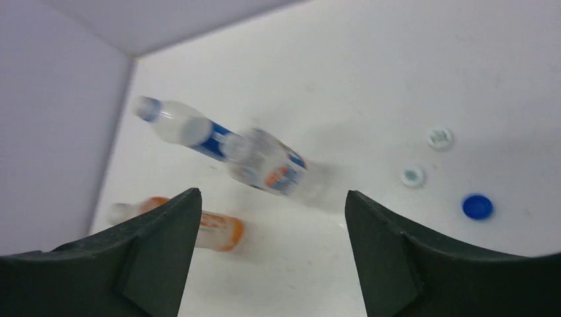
- Imagine wiping the image blank with a sideways stroke beginning at the right border. Does the blue cap at (477, 205) vanish ahead of the centre point?
= yes
- If the robot pushed the blue cap at (477, 205) sideways toward the short bottle at (221, 228), would it push to the right or left, as seen by the camera?
= left
